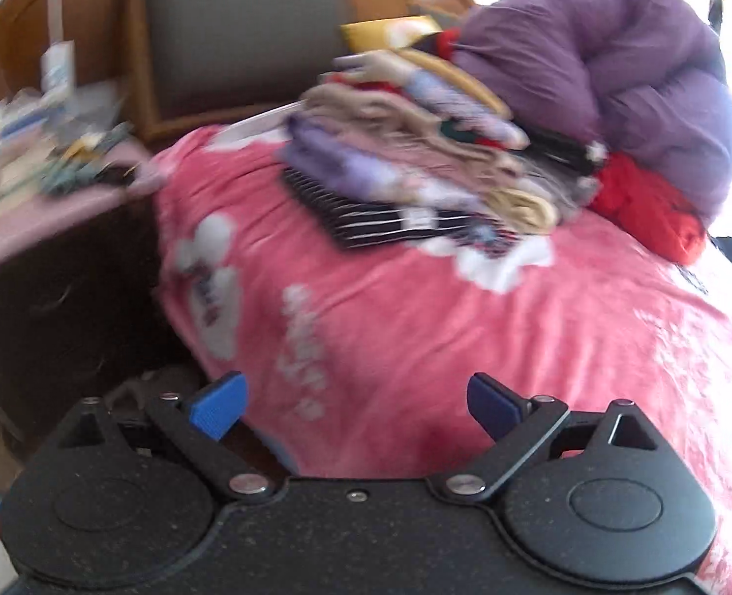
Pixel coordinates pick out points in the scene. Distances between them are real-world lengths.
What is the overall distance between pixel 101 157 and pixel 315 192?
14.97 inches

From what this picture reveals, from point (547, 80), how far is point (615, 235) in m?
0.335

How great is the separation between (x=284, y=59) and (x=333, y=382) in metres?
0.689

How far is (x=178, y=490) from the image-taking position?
0.175ft

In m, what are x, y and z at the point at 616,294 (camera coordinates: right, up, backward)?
(0.357, 0.003, -0.435)

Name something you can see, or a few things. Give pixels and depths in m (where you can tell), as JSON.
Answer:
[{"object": "pink flowered blanket", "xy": [405, 328], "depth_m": 0.336}, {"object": "striped dark garment", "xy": [381, 219], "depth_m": 0.391}, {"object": "bed headboard", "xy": [238, 47], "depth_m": 0.578}, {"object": "cluttered bedside table", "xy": [36, 170]}]

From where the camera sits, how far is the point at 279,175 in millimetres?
467

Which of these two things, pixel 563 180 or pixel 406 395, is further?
pixel 563 180

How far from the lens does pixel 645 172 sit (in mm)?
610

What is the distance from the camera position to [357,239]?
0.380 metres

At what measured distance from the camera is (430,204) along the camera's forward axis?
42.1 centimetres

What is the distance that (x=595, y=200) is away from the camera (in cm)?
63.3

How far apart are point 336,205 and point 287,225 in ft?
0.235

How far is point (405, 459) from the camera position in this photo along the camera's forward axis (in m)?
0.307

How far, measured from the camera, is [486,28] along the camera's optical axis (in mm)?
609

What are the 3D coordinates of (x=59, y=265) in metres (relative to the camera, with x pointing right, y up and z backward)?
(-0.435, 0.043, -0.386)

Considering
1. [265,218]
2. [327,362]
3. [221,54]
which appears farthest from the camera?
[221,54]
